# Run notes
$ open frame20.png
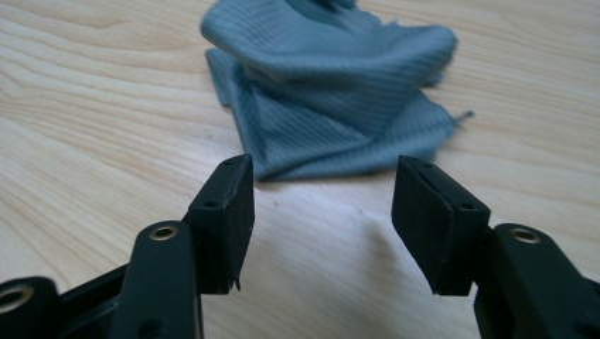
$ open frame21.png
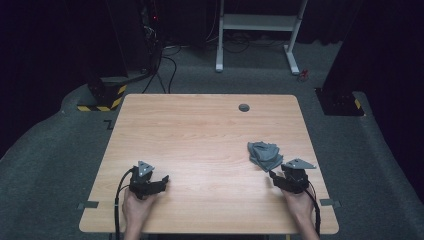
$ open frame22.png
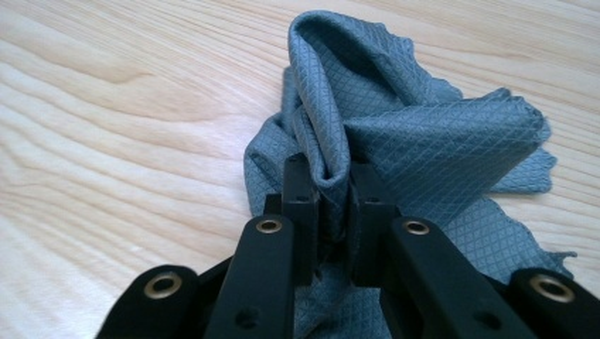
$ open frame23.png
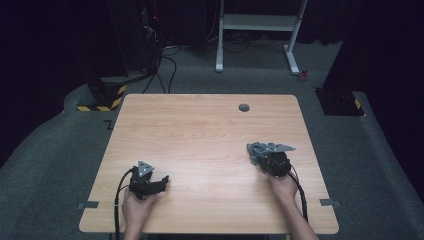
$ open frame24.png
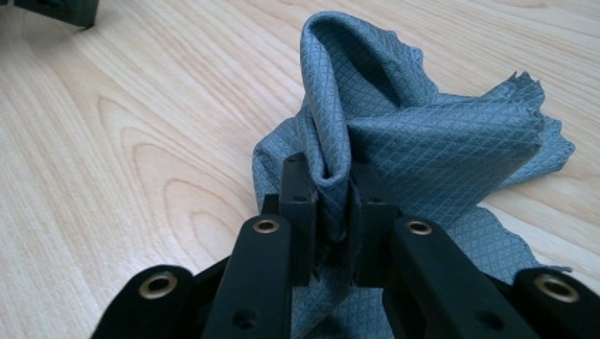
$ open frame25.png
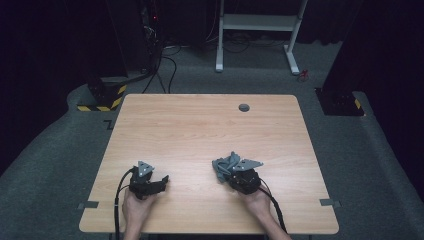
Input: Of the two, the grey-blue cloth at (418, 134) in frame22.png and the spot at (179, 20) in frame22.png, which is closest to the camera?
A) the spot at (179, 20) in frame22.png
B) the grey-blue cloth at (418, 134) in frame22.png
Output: B
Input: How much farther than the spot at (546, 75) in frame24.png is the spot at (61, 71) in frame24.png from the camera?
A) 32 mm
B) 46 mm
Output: A
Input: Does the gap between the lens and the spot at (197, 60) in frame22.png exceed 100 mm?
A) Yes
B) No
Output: A
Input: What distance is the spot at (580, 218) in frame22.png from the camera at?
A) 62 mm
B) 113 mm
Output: B
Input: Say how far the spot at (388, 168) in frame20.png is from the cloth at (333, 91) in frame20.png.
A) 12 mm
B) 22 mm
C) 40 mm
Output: C
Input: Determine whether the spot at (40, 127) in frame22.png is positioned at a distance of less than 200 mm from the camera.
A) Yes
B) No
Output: A
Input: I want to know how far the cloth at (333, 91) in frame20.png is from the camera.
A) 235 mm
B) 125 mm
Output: B
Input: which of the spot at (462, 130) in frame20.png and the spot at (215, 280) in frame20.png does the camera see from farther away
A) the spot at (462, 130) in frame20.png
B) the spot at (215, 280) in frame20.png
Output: A
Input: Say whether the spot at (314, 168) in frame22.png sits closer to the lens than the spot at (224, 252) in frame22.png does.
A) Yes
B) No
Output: A
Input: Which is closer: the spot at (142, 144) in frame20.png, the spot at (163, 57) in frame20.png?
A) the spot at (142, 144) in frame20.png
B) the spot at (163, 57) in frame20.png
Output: A
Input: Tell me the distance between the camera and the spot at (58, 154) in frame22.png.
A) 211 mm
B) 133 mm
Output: B
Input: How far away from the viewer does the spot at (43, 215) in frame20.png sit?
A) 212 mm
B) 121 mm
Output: B
